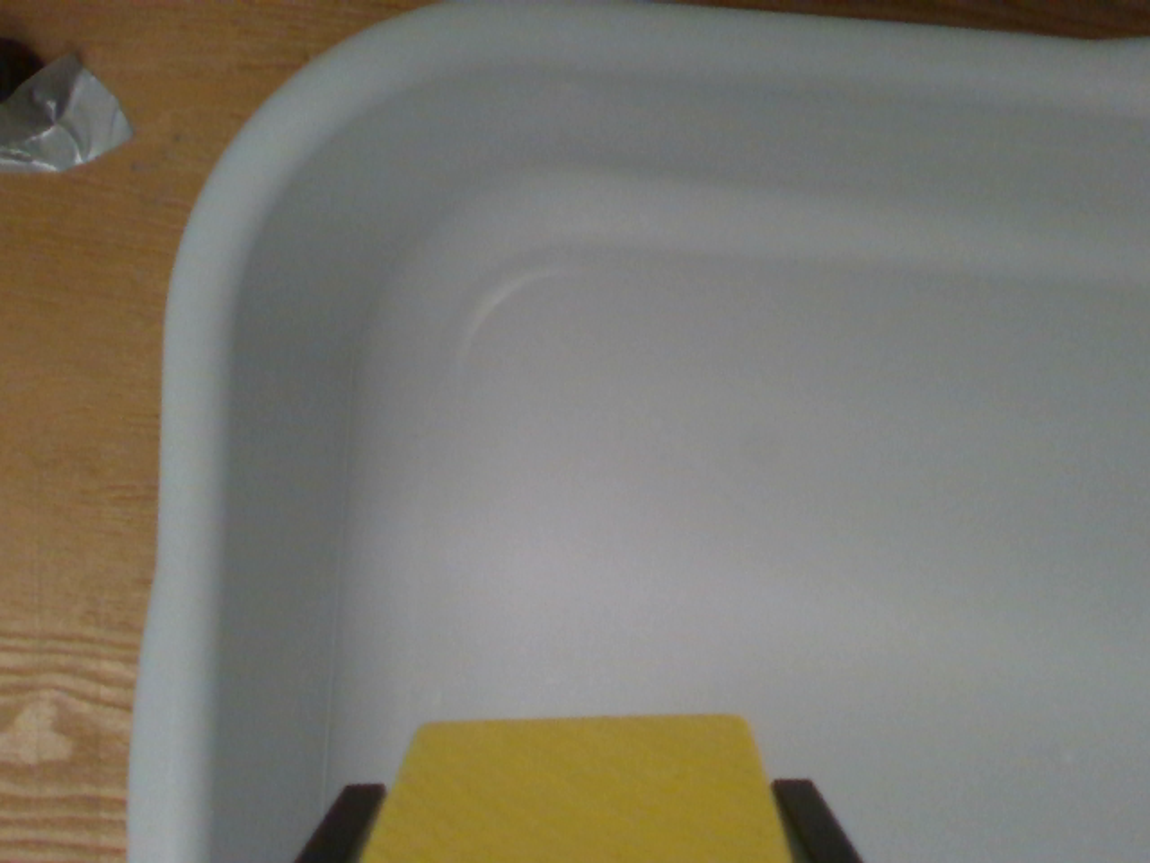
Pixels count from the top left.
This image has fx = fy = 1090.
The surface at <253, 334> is 0.10 meters above the table.
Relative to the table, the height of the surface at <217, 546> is 0.11 meters.
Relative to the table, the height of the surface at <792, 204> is 0.00 meters.
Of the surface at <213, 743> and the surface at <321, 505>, the surface at <213, 743> is higher.
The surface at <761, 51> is 0.11 meters above the table.
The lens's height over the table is 0.40 meters.
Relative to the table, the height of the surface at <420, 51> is 0.12 meters.
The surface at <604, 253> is 0.00 meters above the table.
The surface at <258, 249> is 0.11 meters above the table.
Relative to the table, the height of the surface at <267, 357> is 0.09 meters.
